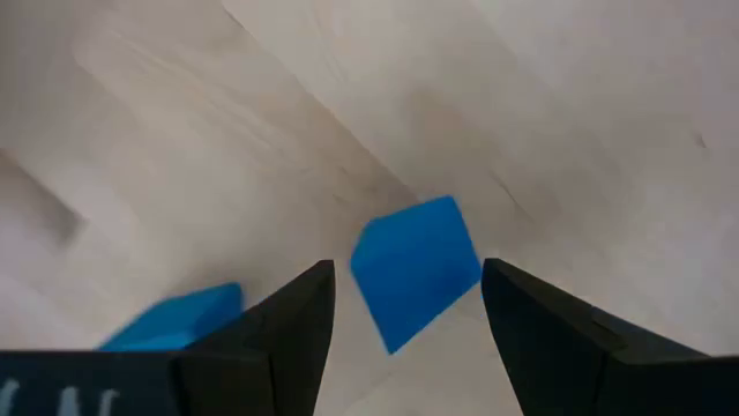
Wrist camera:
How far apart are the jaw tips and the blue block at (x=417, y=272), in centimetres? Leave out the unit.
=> 0.6
